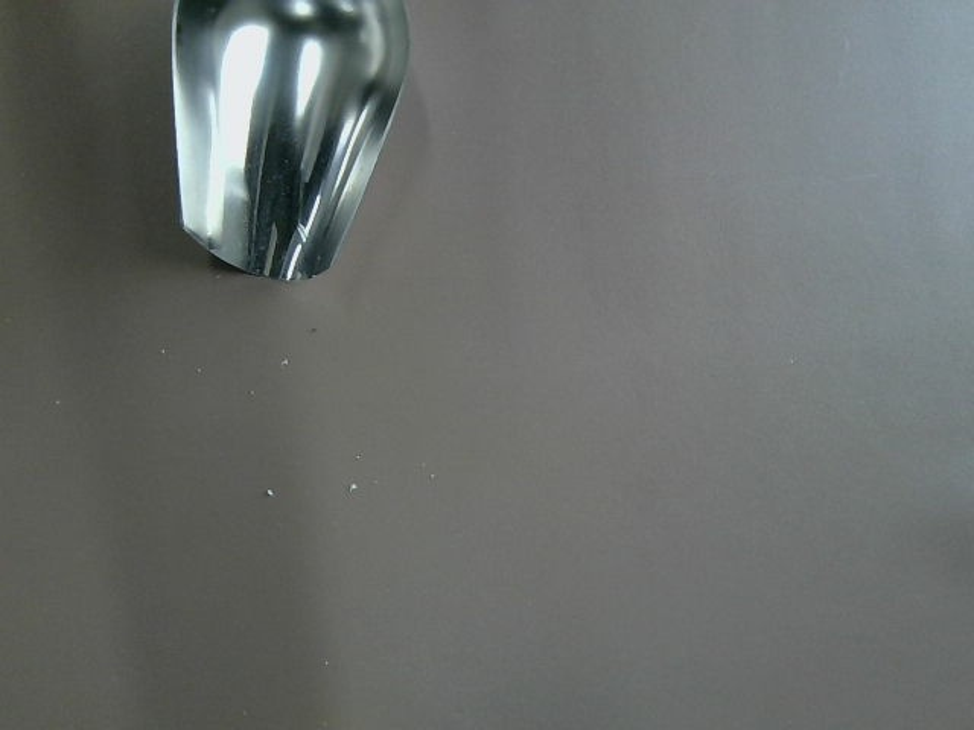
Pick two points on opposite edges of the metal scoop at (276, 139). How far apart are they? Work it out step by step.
Actual size ~ 8.6 cm
Opposite edges: (177, 139), (382, 139)
Size in the image = 382 - 177 = 205 px
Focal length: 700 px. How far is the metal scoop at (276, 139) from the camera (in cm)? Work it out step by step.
Depth = focal length * actual size / size in the image = 700 * 8.6 / 205 = 29.4 cm
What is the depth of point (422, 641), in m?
0.341
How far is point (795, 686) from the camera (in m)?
0.352
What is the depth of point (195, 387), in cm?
33.0
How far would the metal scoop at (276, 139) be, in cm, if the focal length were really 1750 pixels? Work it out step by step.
Depth = focal length * actual size / size in the image = 1750 * 8.6 / 205 = 73.4 cm
